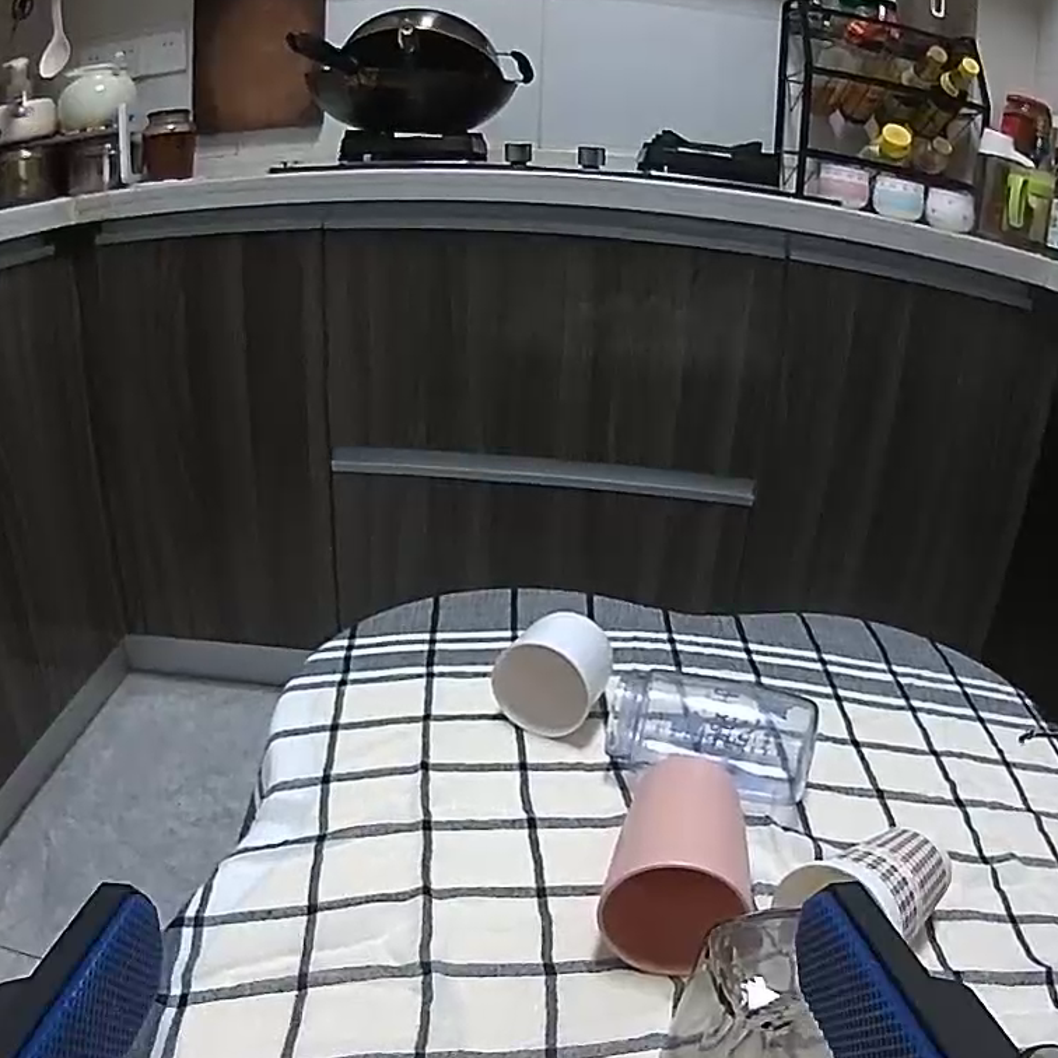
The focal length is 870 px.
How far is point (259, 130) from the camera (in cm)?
141.0
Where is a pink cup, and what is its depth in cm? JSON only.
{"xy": [679, 879], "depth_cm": 38.5}
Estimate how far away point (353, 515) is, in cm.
123.6
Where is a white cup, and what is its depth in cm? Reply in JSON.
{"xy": [546, 683], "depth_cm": 55.1}
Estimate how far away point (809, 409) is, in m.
1.06
